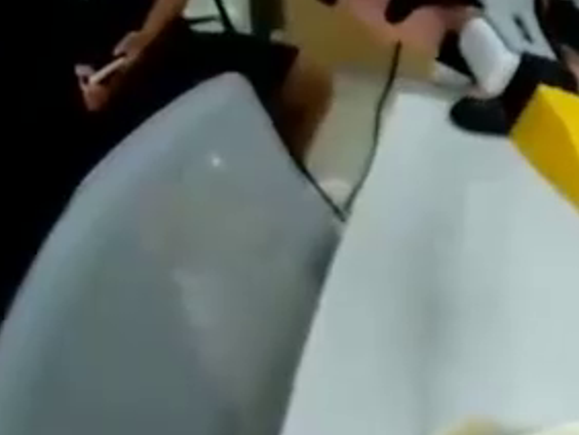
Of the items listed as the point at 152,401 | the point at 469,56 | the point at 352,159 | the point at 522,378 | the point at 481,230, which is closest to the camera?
the point at 469,56

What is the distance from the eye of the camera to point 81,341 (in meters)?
0.210

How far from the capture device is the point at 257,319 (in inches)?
12.61

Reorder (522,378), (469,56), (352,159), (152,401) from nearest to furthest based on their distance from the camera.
(469,56) → (152,401) → (522,378) → (352,159)

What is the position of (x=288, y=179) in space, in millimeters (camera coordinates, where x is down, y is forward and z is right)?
(-30, 347, -2)

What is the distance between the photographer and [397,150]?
1.528 ft

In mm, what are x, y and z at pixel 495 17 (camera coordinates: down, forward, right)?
(-89, 157, 76)

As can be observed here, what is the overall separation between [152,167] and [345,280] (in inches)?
7.27

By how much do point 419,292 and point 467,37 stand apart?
0.222 metres

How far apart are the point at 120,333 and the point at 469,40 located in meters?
0.225

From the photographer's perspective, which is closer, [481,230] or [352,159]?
[481,230]

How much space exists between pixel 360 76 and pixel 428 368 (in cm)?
202.1

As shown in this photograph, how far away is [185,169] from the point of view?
270 millimetres

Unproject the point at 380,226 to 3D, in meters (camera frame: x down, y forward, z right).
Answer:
(0.008, 0.389, 0.082)

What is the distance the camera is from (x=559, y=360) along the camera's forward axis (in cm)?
27.2

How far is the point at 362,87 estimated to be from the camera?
6.732 feet

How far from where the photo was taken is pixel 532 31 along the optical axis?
0.153 meters

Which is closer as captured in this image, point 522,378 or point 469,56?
point 469,56

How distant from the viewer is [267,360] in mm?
323

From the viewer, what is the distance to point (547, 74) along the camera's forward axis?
0.136 meters

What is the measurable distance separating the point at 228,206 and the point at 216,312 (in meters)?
0.071

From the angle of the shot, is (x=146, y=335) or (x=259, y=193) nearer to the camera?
(x=146, y=335)

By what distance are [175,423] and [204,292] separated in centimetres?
8.5
